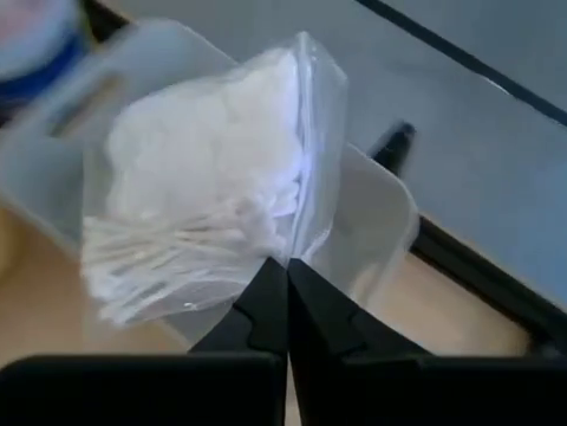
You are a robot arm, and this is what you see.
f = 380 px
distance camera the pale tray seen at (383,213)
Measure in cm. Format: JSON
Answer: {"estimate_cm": 23.1}
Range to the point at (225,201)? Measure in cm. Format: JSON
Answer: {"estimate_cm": 11.8}
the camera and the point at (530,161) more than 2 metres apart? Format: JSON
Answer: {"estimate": false}
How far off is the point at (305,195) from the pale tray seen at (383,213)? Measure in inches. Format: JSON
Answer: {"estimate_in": 4.6}
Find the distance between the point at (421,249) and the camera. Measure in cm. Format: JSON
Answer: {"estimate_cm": 28.4}
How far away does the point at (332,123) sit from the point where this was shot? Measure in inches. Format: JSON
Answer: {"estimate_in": 5.5}
